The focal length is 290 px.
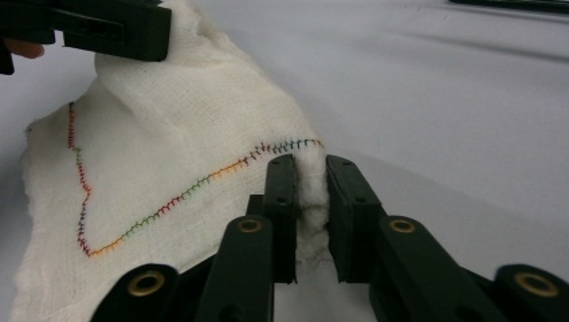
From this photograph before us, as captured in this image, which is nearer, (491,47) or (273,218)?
(273,218)

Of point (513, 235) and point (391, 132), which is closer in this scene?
point (513, 235)

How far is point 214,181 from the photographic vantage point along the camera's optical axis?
10.7cm

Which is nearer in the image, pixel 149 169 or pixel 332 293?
pixel 332 293

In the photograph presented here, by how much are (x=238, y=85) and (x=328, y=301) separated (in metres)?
0.089

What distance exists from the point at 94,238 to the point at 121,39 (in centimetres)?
8.2

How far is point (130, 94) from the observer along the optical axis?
0.127 meters

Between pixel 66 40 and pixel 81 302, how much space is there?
10.3 centimetres

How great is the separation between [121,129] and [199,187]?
7.3cm

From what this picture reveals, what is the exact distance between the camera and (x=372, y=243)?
70 millimetres

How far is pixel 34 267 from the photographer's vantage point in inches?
5.05

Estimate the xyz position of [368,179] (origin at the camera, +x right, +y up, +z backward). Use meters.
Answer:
(0.033, -0.007, -0.114)

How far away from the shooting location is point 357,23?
155mm

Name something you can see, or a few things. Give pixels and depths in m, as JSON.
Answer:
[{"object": "cloth", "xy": [167, 134], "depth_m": 0.128}]

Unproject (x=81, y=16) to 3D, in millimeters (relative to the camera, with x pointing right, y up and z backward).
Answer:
(-80, 57, -115)

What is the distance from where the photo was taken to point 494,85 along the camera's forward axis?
0.116 meters

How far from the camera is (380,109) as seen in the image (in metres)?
0.126

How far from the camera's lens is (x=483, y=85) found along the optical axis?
0.117 m
